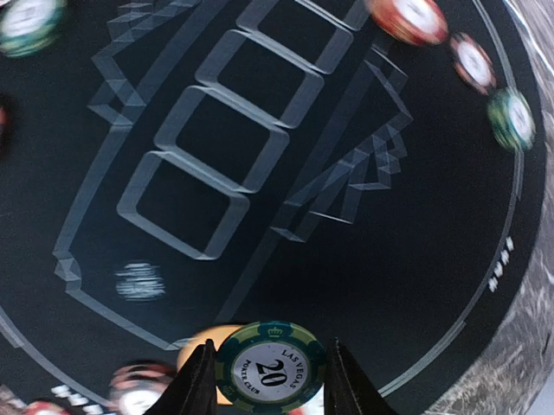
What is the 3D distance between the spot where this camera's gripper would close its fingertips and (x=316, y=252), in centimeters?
6.0

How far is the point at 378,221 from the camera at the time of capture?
0.145 m

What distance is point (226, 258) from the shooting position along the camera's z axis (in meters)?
0.133

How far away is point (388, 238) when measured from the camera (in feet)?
0.483

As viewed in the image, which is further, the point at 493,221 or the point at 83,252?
the point at 493,221

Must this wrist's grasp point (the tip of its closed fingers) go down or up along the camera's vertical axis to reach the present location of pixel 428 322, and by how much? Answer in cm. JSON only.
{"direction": "down", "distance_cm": 1.9}

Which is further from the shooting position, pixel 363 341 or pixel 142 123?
pixel 363 341

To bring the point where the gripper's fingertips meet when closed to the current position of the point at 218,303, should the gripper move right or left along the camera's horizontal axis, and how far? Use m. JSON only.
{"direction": "left", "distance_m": 0.024}

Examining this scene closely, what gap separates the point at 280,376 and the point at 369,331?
0.258ft

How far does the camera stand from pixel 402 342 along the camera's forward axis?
0.505 ft

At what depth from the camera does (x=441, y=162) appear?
0.497ft

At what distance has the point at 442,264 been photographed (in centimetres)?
15.5

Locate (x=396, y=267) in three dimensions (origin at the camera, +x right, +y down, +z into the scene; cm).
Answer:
(7.0, 3.2, 14.9)

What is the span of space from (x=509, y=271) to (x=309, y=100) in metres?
0.193

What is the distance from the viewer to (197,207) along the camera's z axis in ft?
0.426

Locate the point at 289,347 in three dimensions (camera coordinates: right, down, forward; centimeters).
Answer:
(0.7, 4.6, 9.1)

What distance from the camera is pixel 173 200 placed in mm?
128

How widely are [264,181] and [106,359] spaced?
0.405ft

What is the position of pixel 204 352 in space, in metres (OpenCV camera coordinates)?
(-0.020, 0.044, 0.082)

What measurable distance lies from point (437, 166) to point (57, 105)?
0.206 meters

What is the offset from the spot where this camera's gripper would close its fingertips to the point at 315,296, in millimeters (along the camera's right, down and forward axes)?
(23, -8, 48)

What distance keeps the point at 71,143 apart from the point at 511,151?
0.274m

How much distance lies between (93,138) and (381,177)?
142 mm

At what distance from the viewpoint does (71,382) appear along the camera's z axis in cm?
12.1
